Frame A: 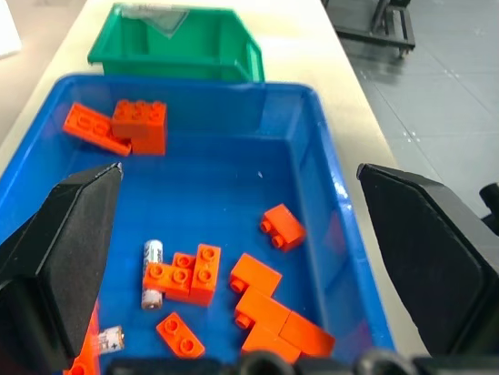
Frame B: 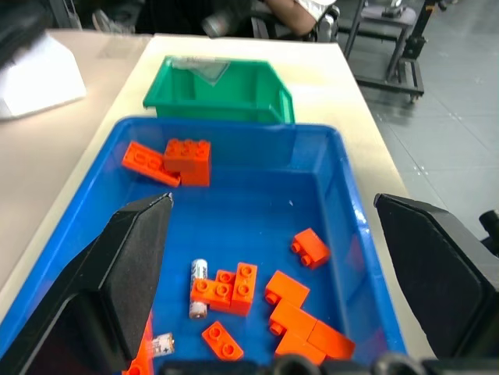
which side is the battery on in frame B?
left

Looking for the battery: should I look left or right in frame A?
left

